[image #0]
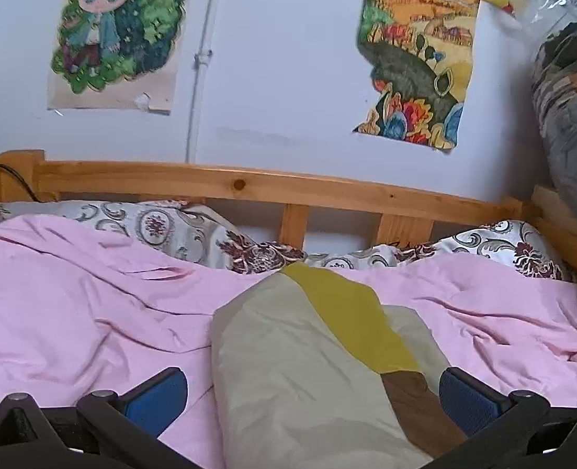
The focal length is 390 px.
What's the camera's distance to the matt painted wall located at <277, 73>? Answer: Roughly 68.9 centimeters
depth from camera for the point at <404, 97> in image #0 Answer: Roughly 72.5 centimeters
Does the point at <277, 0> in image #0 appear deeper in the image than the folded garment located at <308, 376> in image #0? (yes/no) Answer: Yes
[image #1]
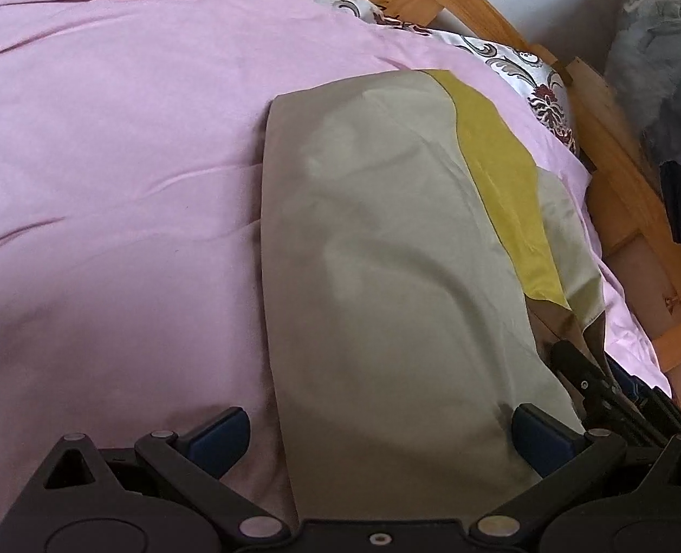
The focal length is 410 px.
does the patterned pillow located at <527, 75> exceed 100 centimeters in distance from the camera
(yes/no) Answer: No
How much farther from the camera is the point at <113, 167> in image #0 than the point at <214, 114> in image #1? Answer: 40.0 centimeters
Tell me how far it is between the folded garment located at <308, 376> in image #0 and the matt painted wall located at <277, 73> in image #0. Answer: Roughly 55.7 centimeters
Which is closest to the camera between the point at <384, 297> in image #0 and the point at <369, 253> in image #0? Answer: The point at <384, 297> in image #0
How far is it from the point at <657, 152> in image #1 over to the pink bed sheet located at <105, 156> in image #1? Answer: Roughly 53.7 centimeters
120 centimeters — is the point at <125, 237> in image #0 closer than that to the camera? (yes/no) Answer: Yes
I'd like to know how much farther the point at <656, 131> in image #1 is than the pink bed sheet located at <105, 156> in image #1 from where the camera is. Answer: Roughly 19.7 centimeters
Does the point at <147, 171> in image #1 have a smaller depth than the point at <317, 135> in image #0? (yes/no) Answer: Yes
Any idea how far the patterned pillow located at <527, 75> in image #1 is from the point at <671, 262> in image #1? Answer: Roughly 29.5 centimeters
